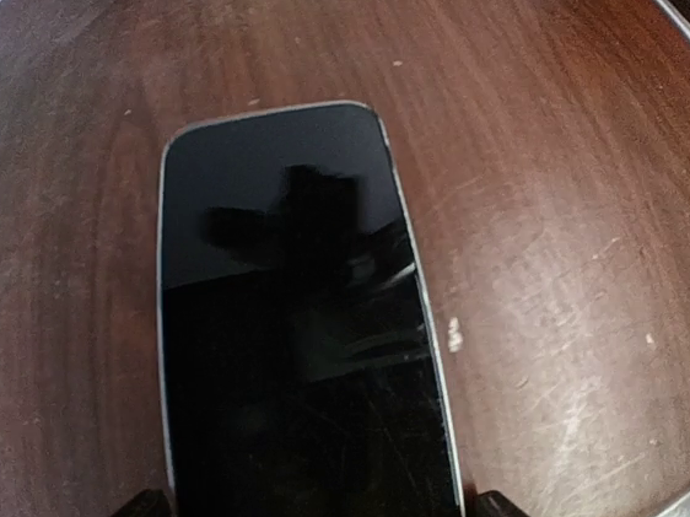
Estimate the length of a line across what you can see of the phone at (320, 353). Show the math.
Actual size ~ 8.0 cm
Edges: (159, 373), (435, 339)
Apparent size = sqrt((435 - 159)**2 + (373 - 339)**2) = 278 px
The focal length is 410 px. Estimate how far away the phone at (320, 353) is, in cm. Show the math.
Distance = focal length * actual size / apparent size = 410 * 8.0 / 278 = 11.8 cm
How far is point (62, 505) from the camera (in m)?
0.111
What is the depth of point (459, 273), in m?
0.112
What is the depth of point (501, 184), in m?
0.116
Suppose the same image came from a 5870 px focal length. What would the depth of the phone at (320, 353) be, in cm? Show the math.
Distance = focal length * actual size / apparent size = 5870 * 8.0 / 278 = 168.9 cm
